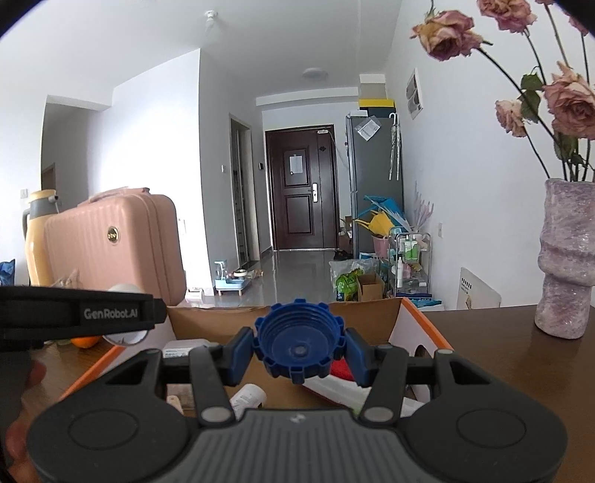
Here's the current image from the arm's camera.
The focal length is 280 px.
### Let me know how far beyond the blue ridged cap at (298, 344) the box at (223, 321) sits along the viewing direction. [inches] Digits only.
8.6

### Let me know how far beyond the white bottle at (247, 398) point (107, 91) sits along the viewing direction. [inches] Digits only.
82.7

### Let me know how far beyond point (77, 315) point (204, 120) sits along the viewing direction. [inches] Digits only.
96.1

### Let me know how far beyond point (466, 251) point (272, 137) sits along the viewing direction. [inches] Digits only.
128.8

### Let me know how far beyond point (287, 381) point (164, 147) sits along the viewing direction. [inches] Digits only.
87.4

